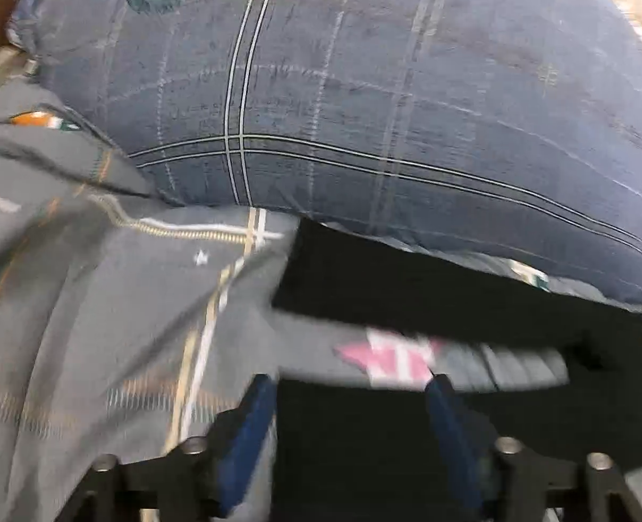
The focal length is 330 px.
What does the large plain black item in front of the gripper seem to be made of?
Soft fabric
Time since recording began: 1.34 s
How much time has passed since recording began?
1.34 s
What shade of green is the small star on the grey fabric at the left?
It's not green; it's white.
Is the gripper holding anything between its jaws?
No, its jaws are open and do not appear to be gripping anything.
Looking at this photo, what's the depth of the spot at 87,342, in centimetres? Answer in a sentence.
From the viewpoint of this photo, the spot at 87,342 is 20.6 cm away.
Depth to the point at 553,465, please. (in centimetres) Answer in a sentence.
The camera is separated from the point at 553,465 by 5.5 cm.
